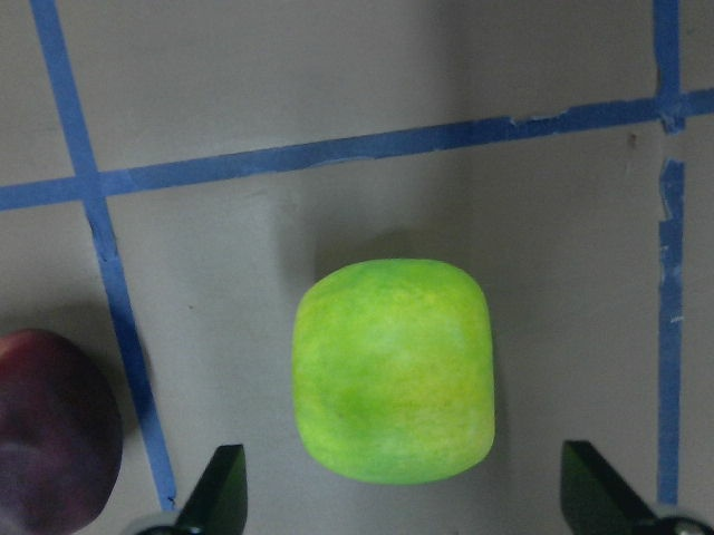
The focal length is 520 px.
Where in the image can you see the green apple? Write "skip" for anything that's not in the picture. (393, 370)
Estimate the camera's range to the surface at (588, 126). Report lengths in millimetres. 206 mm
